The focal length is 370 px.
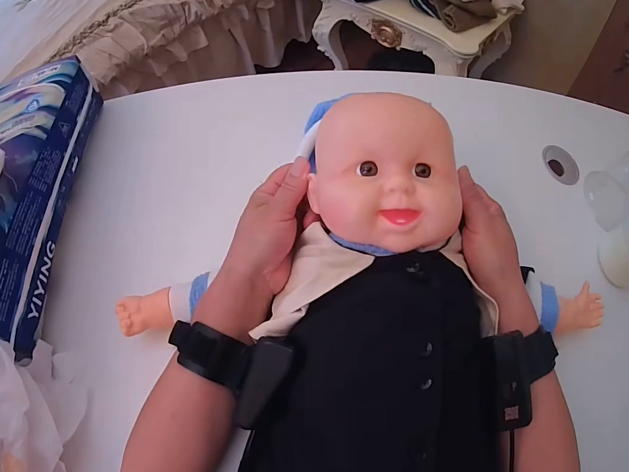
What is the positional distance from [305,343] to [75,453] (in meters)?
0.258

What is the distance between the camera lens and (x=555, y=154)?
406 millimetres

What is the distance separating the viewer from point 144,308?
290 millimetres

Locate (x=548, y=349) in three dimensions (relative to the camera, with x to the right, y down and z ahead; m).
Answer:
(0.189, 0.083, 0.242)

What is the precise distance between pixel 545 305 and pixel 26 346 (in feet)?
1.583

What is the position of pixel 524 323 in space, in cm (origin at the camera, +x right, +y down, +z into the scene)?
(16.3, 6.2, 24.5)

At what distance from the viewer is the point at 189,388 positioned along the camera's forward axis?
231 millimetres

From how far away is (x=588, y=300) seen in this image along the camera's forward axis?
0.286m

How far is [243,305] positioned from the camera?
0.848 ft

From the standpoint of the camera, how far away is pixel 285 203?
27.7 cm

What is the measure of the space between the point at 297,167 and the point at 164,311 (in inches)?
6.38

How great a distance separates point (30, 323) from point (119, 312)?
0.106 metres

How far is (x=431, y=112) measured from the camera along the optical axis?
0.803 ft

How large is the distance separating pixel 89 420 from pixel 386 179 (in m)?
0.332

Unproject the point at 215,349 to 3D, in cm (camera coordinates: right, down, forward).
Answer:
(-6.9, 7.8, 24.2)

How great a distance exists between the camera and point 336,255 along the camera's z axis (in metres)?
0.264

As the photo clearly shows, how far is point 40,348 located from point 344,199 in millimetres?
317

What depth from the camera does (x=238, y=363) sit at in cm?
25.1
